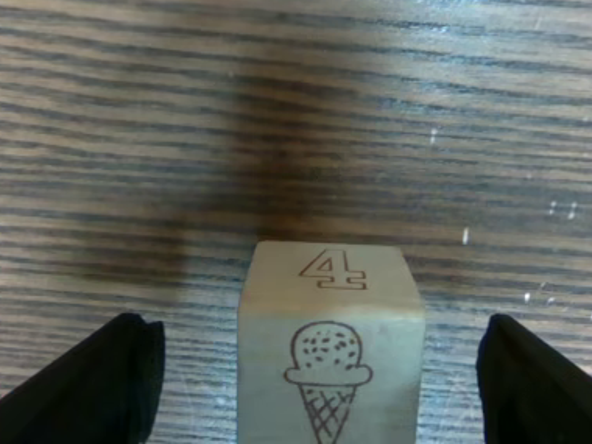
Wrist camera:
1. Figure out if the end effector must move up or down in its own image frame to point at the white cube.
up
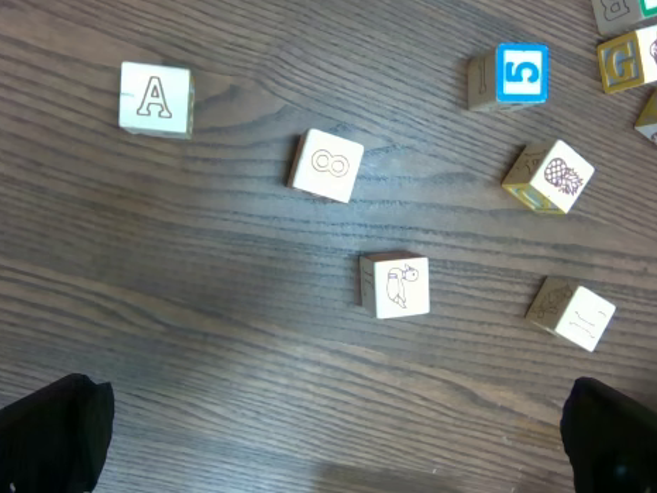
2. Figure out if the end effector must move up or down in its own image frame to point at the white-faced cube at pixel x=155, y=86.
up
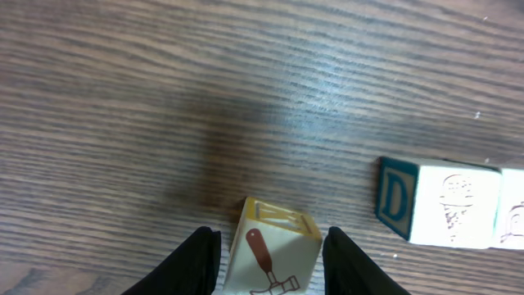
3. Figure out if the end effector must move up or down in its own image frame to point at the white cube at pixel x=437, y=199.
up
